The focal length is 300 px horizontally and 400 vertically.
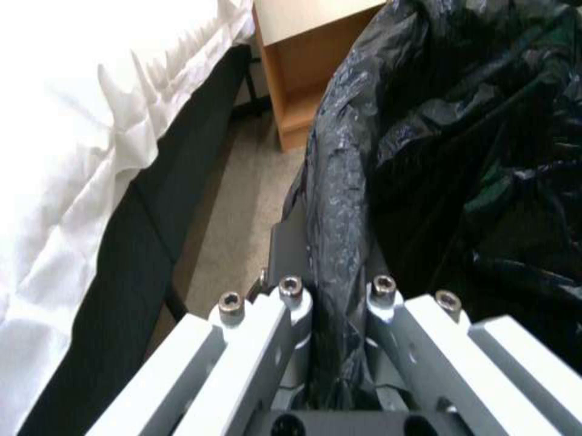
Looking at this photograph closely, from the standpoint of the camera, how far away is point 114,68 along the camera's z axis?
0.30 metres

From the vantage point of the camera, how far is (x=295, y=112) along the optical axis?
109.0cm

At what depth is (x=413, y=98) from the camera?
15.6 cm

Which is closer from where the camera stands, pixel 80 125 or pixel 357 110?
pixel 357 110

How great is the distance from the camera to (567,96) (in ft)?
0.50

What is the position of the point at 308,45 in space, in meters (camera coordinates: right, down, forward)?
(0.074, -0.515, 1.183)

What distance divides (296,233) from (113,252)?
302 millimetres

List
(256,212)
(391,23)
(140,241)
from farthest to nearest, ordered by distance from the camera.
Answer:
(256,212)
(140,241)
(391,23)

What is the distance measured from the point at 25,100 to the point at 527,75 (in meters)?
0.31

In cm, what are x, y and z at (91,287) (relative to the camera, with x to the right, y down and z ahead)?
(-20.5, 5.5, 30.2)

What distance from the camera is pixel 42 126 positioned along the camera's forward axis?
21.6cm

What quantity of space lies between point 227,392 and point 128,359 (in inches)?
13.46

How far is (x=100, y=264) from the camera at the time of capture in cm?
31.7

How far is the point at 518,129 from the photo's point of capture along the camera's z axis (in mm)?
162

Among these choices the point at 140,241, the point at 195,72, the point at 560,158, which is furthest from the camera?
the point at 195,72

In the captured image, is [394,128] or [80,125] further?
[80,125]

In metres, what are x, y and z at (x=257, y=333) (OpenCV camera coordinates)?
(-0.008, 0.022, 0.076)

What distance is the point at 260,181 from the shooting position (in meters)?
0.98

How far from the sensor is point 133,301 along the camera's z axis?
36.2cm

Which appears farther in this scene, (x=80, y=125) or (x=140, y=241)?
(x=140, y=241)

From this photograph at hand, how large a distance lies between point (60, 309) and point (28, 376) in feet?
0.12

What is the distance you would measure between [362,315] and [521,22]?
0.469 feet
